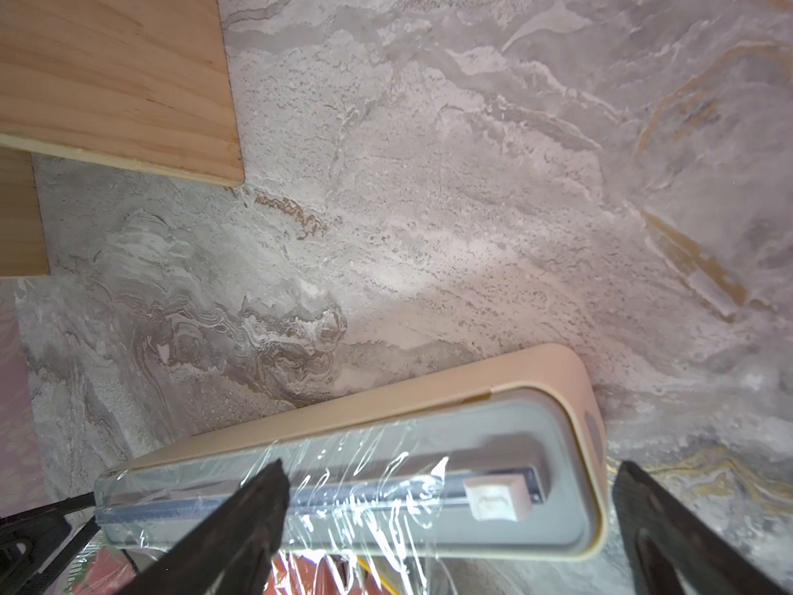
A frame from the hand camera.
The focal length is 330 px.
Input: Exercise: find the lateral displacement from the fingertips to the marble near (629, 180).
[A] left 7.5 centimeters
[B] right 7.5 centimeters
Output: B
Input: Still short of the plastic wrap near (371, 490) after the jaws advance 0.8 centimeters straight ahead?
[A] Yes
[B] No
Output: A
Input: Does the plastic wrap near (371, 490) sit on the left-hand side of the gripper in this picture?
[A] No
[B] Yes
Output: B
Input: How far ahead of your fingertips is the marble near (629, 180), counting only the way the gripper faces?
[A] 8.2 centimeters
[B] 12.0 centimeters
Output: A
